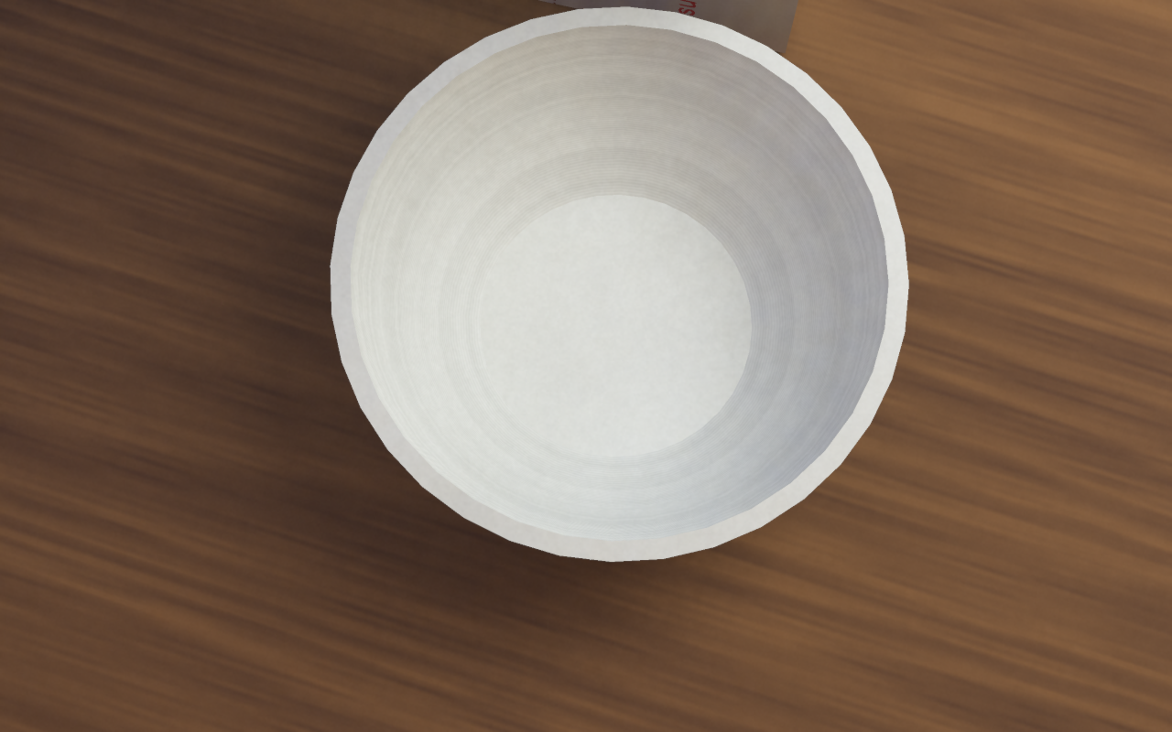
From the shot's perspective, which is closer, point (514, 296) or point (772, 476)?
point (772, 476)

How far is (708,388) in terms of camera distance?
1.098 ft

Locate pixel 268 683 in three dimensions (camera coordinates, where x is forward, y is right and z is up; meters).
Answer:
(0.327, -0.050, -0.050)

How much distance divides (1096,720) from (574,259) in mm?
110

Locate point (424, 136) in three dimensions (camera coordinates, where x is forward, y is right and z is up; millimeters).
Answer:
(322, -25, 35)

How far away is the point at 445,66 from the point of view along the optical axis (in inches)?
12.55

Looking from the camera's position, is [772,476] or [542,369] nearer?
[772,476]

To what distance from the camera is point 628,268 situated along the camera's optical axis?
340 mm

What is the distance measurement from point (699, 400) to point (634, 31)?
2.34 inches

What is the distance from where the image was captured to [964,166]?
0.349 meters

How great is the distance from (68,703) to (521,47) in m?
0.124

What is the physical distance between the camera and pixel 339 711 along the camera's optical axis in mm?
326

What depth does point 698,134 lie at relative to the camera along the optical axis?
0.336 metres

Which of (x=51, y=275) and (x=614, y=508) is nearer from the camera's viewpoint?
(x=614, y=508)

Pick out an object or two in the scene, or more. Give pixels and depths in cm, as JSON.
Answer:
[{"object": "bowl", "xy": [619, 284], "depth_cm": 33.9}]

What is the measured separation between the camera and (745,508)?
1.002ft

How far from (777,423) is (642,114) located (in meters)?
0.054

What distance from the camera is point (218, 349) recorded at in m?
0.340
